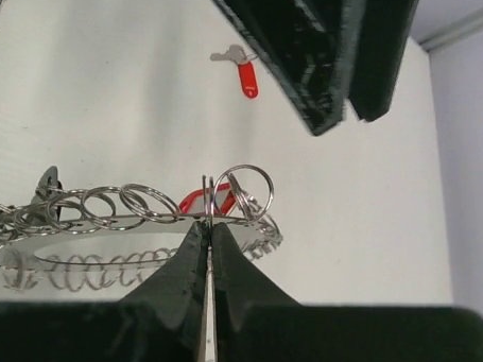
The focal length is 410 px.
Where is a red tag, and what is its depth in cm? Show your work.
Pixel: (247, 75)
Opposite edges: (244, 62), (252, 98)
Size in pixels = √((252 − 244)² + (98 − 62)²) = 37 px
Physical size ≈ 4.1 cm
Depth = focal length × physical size ÷ size in pixels = 410 × 4.1 ÷ 37 = 45.4 cm
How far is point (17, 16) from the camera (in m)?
0.314
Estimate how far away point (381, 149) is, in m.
0.608
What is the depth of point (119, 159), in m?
0.339
